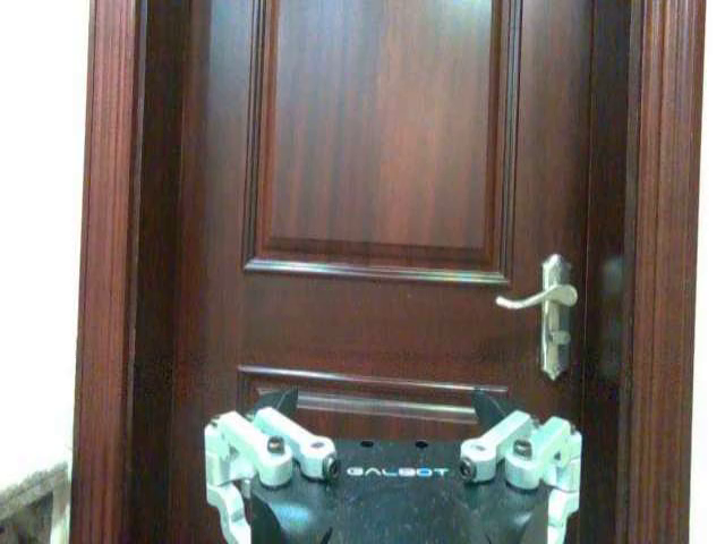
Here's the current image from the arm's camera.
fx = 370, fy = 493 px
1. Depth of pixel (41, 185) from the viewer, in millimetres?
547 millimetres.
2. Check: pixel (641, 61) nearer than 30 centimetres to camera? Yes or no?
No.
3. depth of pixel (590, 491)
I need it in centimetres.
53.8 centimetres.
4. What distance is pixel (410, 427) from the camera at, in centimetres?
59.6 centimetres.
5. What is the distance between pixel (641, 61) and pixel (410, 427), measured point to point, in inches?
19.8 inches.
